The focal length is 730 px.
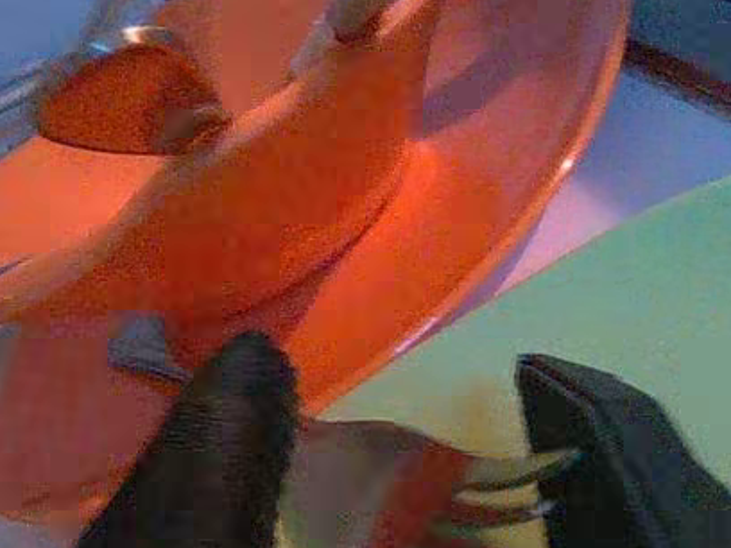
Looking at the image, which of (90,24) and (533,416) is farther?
(90,24)

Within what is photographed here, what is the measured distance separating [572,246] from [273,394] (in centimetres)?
10.1

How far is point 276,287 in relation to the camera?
19.1 cm

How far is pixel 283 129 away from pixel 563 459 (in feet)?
0.244

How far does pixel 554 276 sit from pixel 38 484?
14.0 centimetres

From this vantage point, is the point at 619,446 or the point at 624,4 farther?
the point at 624,4

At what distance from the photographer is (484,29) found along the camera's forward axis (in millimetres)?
243

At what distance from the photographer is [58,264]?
13.3cm

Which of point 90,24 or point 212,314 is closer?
point 212,314

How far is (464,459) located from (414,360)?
29 millimetres

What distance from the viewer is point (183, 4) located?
0.966 ft

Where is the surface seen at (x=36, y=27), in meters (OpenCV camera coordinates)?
(-0.176, -0.131, 0.389)

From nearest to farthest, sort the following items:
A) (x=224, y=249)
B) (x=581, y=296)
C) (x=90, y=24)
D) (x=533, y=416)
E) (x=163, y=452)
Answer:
(x=163, y=452) → (x=533, y=416) → (x=581, y=296) → (x=224, y=249) → (x=90, y=24)

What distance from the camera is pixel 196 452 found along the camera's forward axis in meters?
0.070

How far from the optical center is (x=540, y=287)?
12.9 centimetres

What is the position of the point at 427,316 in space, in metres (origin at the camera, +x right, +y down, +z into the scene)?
(0.013, 0.009, 0.155)

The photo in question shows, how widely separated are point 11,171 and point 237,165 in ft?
0.533

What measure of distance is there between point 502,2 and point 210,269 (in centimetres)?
14.5

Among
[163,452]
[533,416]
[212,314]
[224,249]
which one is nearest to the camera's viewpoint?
[163,452]

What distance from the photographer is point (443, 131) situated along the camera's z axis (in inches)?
8.64

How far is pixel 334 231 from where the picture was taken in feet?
0.617

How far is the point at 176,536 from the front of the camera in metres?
0.061

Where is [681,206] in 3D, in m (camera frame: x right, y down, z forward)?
(0.052, -0.011, 0.122)
